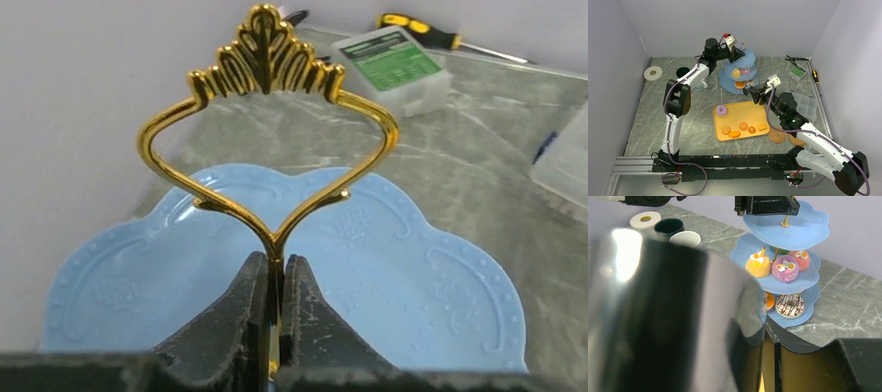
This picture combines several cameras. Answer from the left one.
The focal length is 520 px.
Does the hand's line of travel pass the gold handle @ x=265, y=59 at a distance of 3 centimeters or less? Nope
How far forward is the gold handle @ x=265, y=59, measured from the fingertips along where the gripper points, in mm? 7 millimeters more.
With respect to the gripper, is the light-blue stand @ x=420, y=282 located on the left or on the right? Going by the photo, right.
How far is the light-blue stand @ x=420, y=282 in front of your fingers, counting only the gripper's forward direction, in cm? 1.1 centimeters forward.
